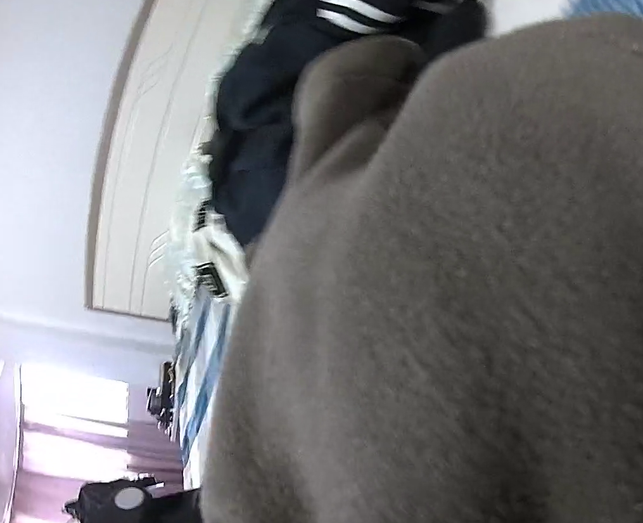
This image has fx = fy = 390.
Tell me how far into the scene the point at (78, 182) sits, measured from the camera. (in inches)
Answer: 62.3
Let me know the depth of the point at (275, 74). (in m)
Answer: 0.321
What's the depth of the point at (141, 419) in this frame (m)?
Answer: 4.156
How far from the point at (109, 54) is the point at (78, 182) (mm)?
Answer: 611
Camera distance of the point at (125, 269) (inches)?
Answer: 73.2
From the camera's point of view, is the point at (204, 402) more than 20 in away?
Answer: yes
